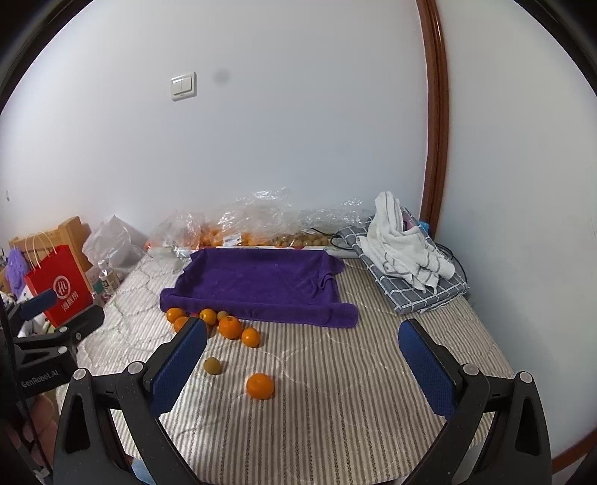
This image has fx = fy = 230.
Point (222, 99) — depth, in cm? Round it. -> Looks like 54 centimetres.
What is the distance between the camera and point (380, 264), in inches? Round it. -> Close to 19 inches.
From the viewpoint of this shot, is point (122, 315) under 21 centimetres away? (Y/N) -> N
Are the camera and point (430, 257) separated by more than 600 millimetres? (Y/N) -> N
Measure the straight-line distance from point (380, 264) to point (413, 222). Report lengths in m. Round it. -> The distance is about 0.18 metres.
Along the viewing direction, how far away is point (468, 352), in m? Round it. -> It's 0.32 metres away.
